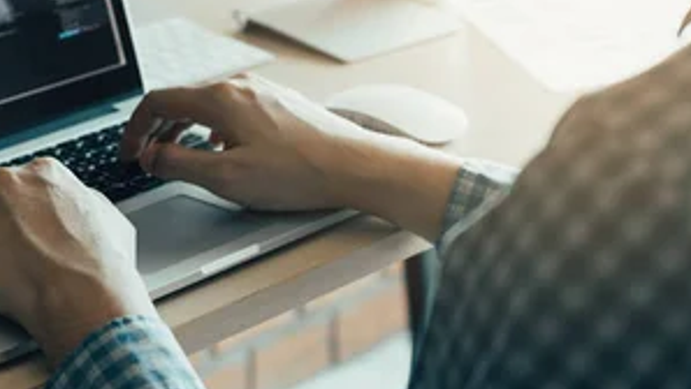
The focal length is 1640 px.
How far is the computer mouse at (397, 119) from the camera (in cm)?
113.8
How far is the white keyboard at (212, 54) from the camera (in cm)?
129.0
